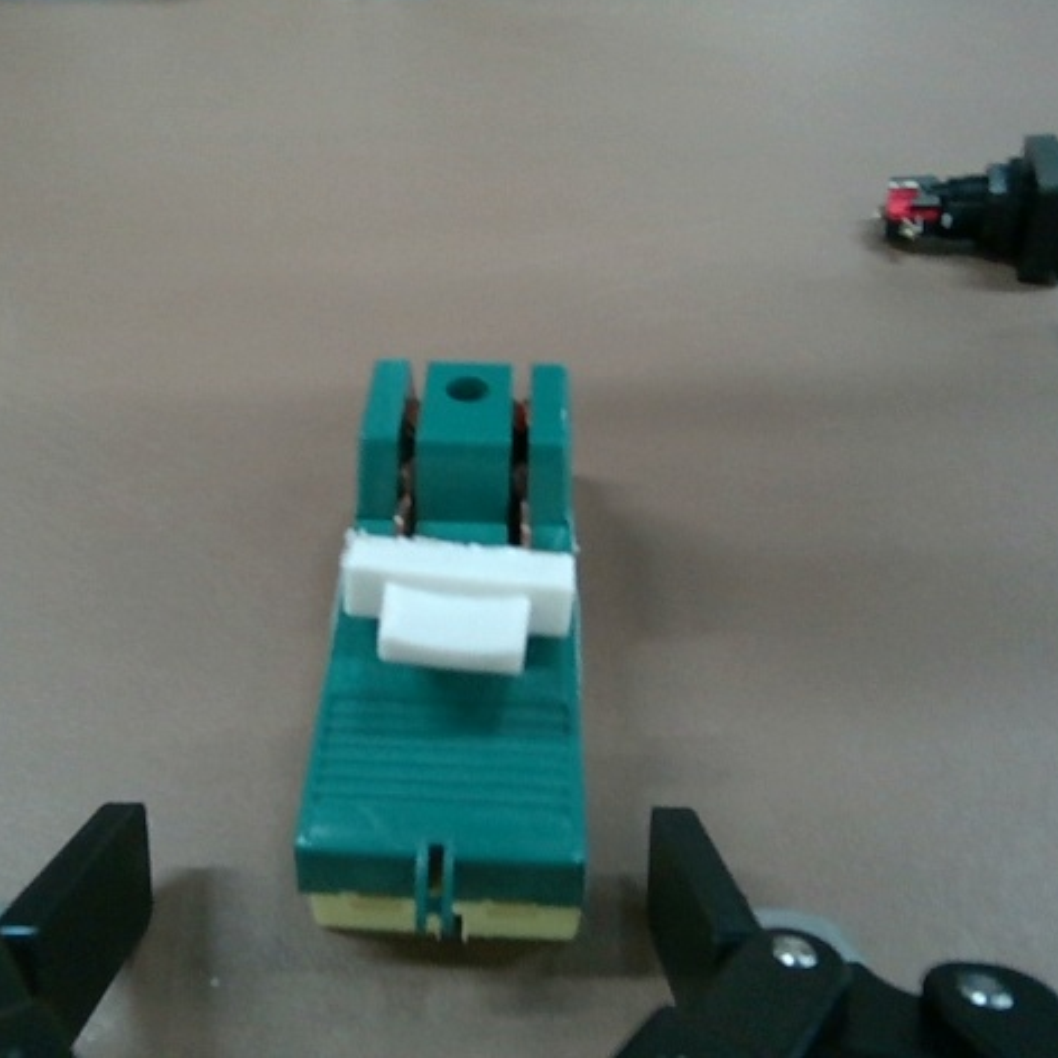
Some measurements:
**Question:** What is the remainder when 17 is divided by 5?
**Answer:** The remainder is 2.

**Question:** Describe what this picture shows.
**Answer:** A green device with a white handle, which looks like a knife switch, sits on a plain brownish surface between two black gripper fingers, with a black and red part at the right edge.

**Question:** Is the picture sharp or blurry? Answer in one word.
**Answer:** Blurry

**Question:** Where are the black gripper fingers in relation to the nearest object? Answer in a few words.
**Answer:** On either side of it

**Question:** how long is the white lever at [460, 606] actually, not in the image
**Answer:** Around 2.3cm

